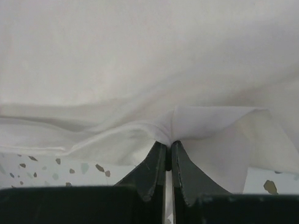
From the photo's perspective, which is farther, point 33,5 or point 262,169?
point 33,5

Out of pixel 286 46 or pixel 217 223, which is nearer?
pixel 217 223

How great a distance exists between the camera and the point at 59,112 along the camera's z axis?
31.3 cm

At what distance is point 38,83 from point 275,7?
0.27 m

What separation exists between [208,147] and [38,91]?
239mm

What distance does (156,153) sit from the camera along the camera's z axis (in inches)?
4.63

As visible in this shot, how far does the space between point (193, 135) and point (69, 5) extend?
19.2 centimetres

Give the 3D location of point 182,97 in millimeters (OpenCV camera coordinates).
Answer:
(33, -14, 235)

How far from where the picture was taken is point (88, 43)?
0.26 meters

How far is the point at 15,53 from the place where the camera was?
1.016 ft

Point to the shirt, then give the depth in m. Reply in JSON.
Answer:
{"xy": [166, 46], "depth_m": 0.225}

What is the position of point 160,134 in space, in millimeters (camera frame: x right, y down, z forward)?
(7, 13, 145)

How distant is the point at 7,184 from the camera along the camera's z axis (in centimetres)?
42.4

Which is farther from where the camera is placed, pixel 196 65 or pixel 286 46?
pixel 196 65

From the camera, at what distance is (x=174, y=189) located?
78 millimetres

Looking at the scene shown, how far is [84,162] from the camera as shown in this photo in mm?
324

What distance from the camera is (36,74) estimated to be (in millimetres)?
308
